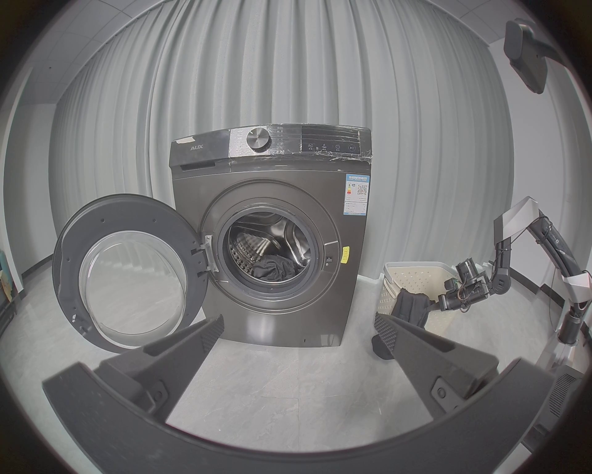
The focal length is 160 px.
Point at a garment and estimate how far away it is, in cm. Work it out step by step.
Location: (272, 267)
Edge pixels: (252, 268), (294, 268)
Apparent size = 294 − 252 = 42 px
Actual size ≈ 17.4 cm
Depth = focal length × actual size ÷ apparent size = 160 × 17.4 ÷ 42 = 66.3 cm
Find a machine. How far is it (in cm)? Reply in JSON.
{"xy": [260, 244], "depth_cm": 71.5}
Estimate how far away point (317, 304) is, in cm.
53.5
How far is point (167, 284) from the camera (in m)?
0.367
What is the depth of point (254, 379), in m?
0.488
